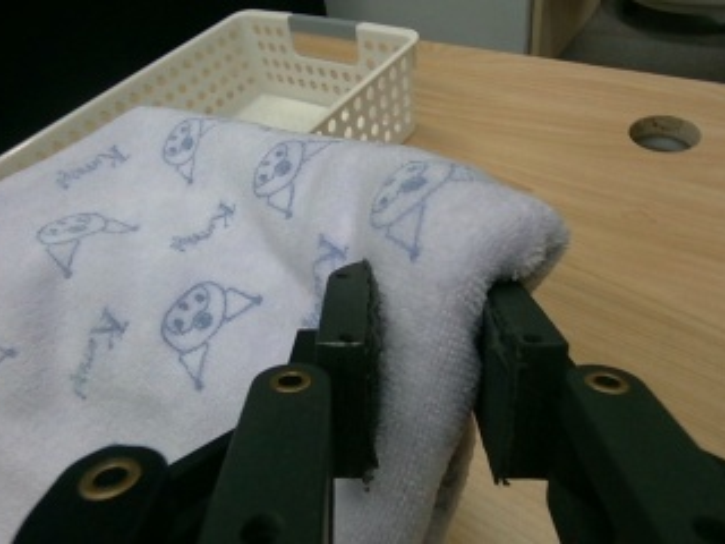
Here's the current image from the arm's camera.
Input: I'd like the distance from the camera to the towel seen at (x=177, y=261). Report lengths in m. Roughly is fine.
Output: 0.14 metres
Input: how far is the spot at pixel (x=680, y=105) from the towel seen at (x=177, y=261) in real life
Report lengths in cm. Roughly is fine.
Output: 42 centimetres
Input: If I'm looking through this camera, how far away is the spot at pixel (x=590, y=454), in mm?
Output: 60 millimetres
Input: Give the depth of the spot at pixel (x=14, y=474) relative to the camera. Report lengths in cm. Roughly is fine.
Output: 12 centimetres
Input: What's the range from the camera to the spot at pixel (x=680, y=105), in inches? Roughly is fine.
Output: 15 inches
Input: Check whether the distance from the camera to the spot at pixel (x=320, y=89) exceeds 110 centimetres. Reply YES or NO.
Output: NO
